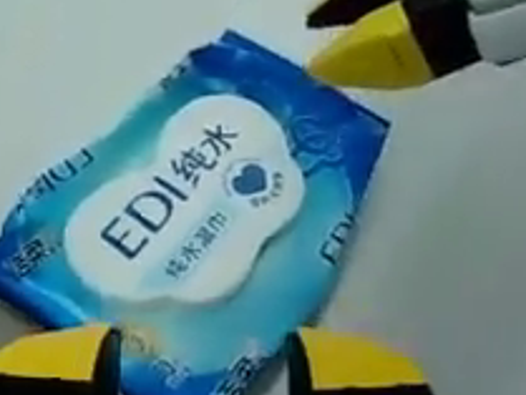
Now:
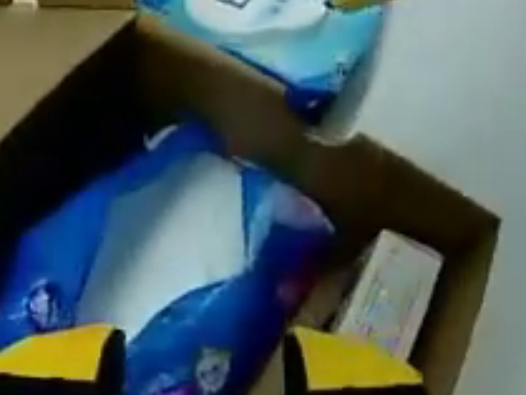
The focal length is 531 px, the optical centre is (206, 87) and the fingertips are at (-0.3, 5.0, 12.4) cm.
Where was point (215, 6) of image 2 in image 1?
[100, 247]
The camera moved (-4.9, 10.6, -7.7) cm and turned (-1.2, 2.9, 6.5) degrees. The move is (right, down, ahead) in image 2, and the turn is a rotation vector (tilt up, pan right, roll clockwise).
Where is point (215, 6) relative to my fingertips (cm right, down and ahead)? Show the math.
Same point in image 1: (100, 247)
Lens distortion: small
Corrected for the turn = (100, 247) rotated by (1.2, -2.9, -6.5) degrees = (91, 249)
Parallax in y = 249 − 6 = 243 px
Pixels from centre = 249 − 87 = 162 px
Depth = (focal length × move down − pixels from centre × move ahead) / parallax = (531 × 10.6 − 162 × (-7.7)) / 243 = (5628.6 − (-1247.4)) / 243 = 6876 / 243 = 28.3 cm
Right of the camera = (x − centre x) × depth / focal length = (215 − 206) × 28.3 / 531 = 0.5 cm
Down from the camera = (y − centre y) × depth / focal length = (6 − 87) × 28.3 / 531 = -4.3 cm
From the fingertips = (right, down, depth) − fingertips = (0.5, -4.3, 28.3) − (-0.3, 5.0, 12.4) = (0.8, -9.3, 15.9) cm
Between the fingers? no
